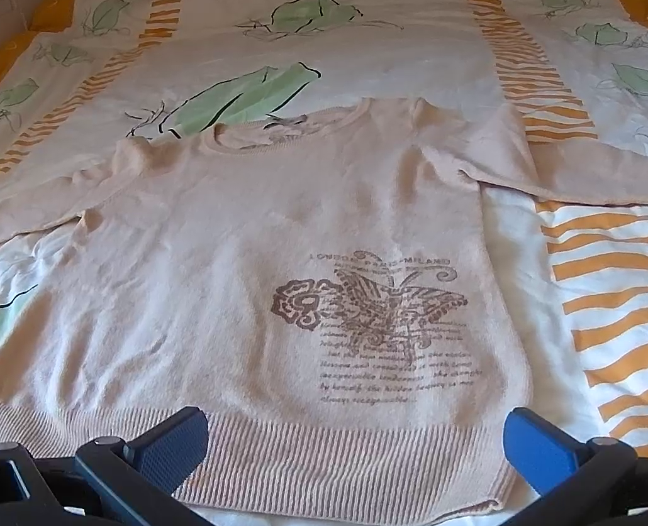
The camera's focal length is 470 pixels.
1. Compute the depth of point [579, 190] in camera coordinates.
34.0 cm.
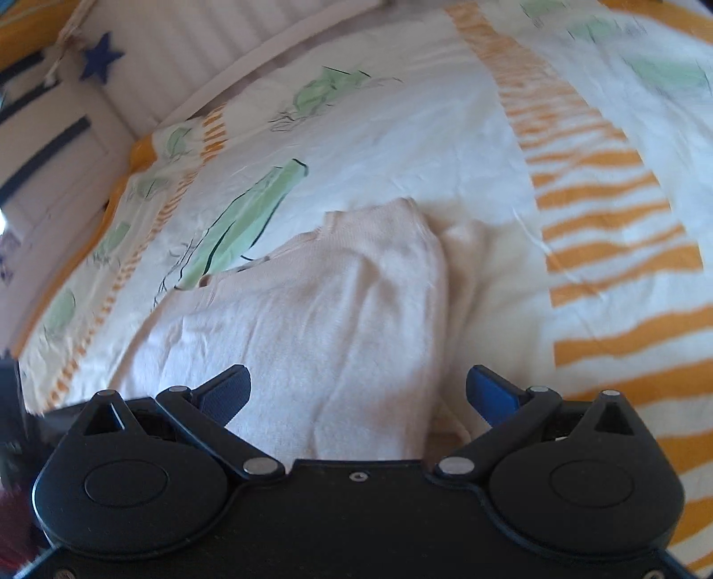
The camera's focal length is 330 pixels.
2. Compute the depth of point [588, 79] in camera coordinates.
26.3 cm.
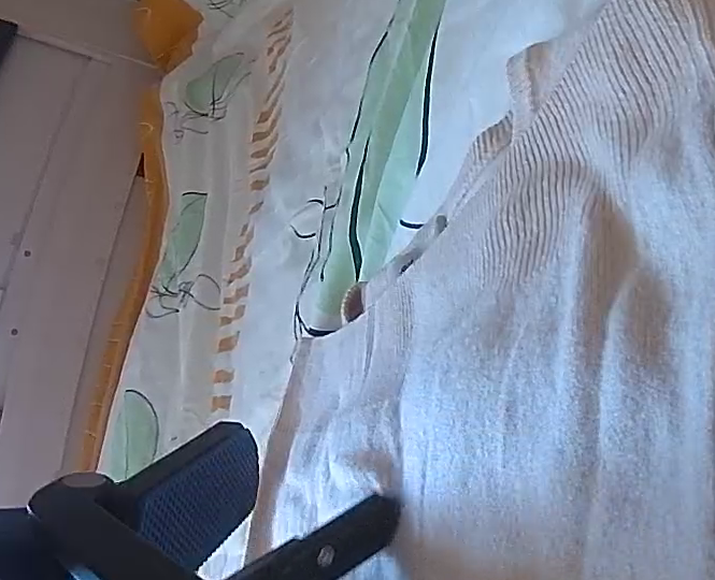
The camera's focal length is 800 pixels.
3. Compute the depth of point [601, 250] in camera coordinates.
15.7 cm.
